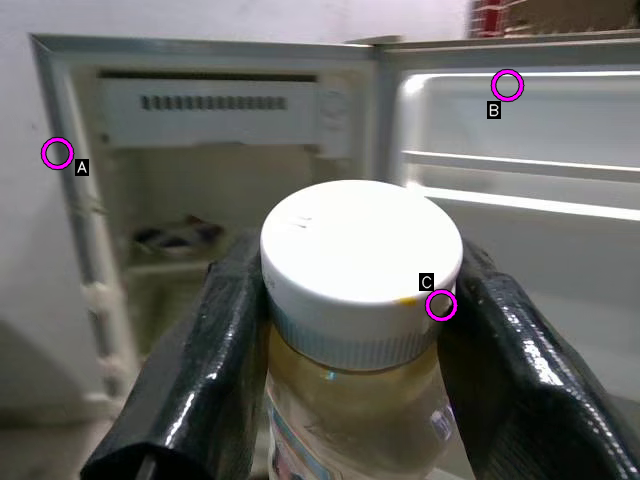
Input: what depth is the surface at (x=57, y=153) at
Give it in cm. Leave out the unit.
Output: 51.5
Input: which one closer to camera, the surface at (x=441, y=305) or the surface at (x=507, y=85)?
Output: surface at (x=441, y=305)
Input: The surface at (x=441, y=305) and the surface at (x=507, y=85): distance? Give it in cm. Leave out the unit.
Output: 45.7
